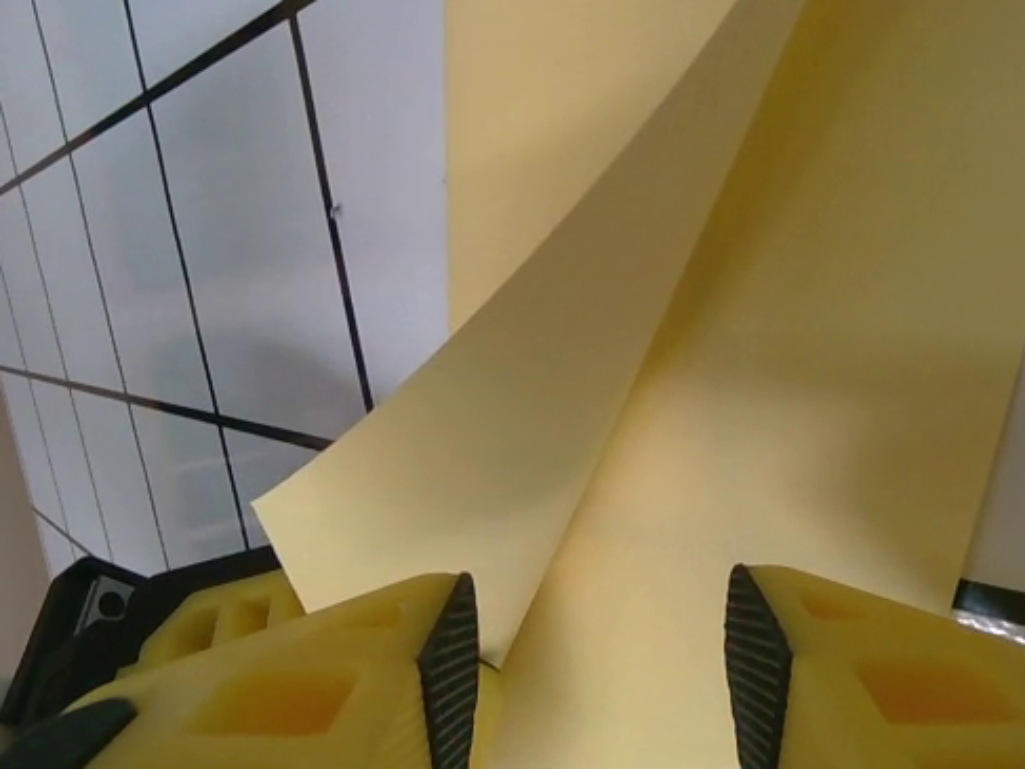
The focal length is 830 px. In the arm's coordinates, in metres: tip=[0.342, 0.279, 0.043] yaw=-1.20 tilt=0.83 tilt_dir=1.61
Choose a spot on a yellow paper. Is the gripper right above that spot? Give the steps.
Yellow paper: at (461, 477)
Where the gripper would land: (760, 522)
Gap right in the picture ≈ -0.053 m
Gap up in the picture ≈ -0.005 m (as if seen from straight overhead; perspective puts the point's pixel above the landing spot)
Picture right, in the arm's axes = (cos(yaw), sin(yaw)) = (cos(-1.20), sin(-1.20)) = (0.362, -0.932)
Picture up, in the arm's axes = (-sin(yaw), cos(yaw)) = (0.932, 0.362)
Move = gap right · picture right + gap up · picture up = -0.053 · (0.362, -0.932) + (-0.005) · (0.932, 0.362) = (-0.024, 0.048) m
Target = tip + move = (0.342, 0.279) + (-0.024, 0.048) = (0.318, 0.327) m
Distance to move = √((-0.024)² + 0.048²) = 0.054 m
Lined up (within 0.02 m)? 0.054 ≥ 0.02, so no
